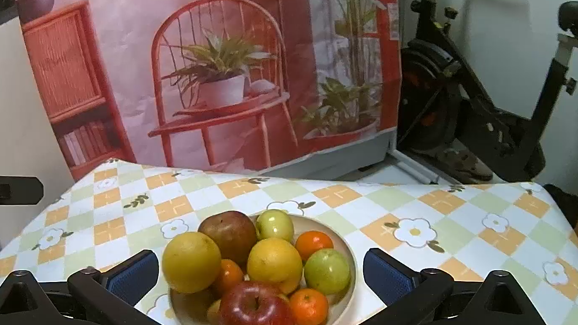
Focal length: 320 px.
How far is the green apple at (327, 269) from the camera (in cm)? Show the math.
True size ≈ 4.2 cm
Edges: (318, 291), (337, 251)
Apparent size = √((337 - 318)² + (291 - 251)²) = 44 px
Depth = focal length × true size / apparent size = 320 × 4.2 / 44 = 30.5 cm
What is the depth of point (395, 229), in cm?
36.9
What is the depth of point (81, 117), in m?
0.782
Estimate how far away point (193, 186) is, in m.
0.533
